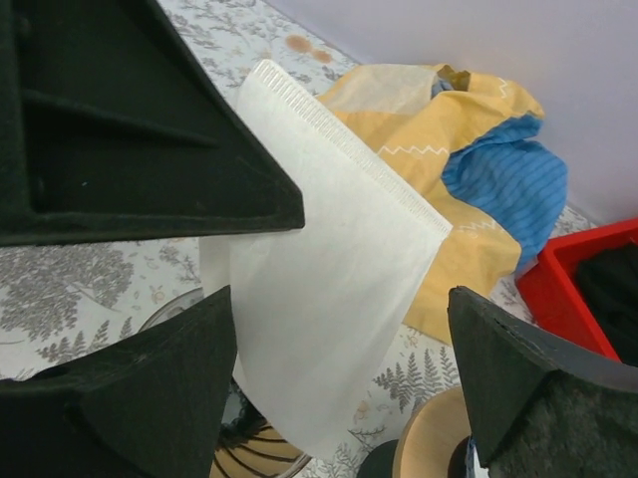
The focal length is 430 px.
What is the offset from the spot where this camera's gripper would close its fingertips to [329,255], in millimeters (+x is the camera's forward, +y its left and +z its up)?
(8, 5, 14)

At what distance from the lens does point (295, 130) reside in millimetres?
143

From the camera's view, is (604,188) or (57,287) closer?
(57,287)

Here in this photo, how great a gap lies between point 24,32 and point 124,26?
21 millimetres

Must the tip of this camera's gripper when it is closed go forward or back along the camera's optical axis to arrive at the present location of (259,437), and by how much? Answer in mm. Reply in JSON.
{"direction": "forward", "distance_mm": 114}

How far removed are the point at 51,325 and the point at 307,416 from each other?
29.7cm

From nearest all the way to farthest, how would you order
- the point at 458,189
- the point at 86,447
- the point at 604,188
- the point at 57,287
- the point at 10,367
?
the point at 86,447, the point at 10,367, the point at 57,287, the point at 458,189, the point at 604,188

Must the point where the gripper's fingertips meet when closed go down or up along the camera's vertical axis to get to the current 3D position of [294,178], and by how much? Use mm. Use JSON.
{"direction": "up", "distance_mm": 40}

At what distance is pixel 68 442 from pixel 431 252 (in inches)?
6.11

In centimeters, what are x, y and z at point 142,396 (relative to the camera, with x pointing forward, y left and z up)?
(8.0, 3.2, -2.9)

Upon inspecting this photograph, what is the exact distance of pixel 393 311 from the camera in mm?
181

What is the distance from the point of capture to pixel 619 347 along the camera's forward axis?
0.46 metres

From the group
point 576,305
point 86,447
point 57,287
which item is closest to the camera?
point 86,447

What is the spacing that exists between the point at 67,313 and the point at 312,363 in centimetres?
30.0

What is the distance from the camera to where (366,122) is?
21.07 inches

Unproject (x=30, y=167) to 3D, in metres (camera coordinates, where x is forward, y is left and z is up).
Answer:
(0.086, 0.055, 0.014)

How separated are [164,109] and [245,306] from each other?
0.07 meters

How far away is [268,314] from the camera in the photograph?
14.7 cm

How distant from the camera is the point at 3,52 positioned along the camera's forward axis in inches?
2.90

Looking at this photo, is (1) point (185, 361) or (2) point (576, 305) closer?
(1) point (185, 361)

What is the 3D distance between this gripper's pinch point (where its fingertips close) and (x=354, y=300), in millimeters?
20

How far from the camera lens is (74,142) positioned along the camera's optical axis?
0.09m

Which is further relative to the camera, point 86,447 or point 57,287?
point 57,287

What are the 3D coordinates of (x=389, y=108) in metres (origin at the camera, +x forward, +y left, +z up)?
(0.542, -0.089, 0.166)

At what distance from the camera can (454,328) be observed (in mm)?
140

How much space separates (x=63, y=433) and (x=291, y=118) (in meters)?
0.11

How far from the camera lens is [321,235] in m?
0.15
